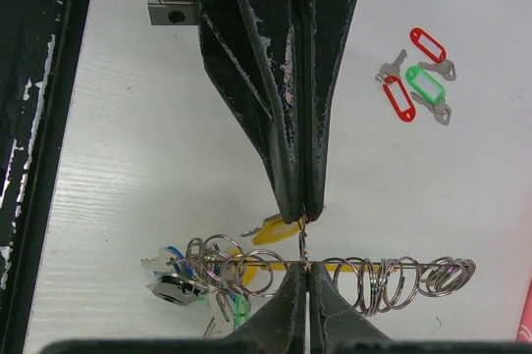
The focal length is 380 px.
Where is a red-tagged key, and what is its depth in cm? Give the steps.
Location: (424, 41)
Edge pixels: (412, 30), (444, 59)
Size in the image = √((444 - 412)² + (59 - 30)²) = 43 px
Real size ≈ 4.7 cm
Depth = focal length × real size / size in the image = 380 × 4.7 / 43 = 41.5 cm
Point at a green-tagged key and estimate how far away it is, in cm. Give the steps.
Location: (424, 83)
Edge pixels: (408, 70), (442, 100)
Size in the image = √((442 - 408)² + (100 - 70)²) = 45 px
Real size ≈ 4.8 cm
Depth = focal length × real size / size in the image = 380 × 4.8 / 45 = 40.5 cm
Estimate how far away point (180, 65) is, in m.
0.288
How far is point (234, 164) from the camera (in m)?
0.290
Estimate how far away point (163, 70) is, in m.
0.282
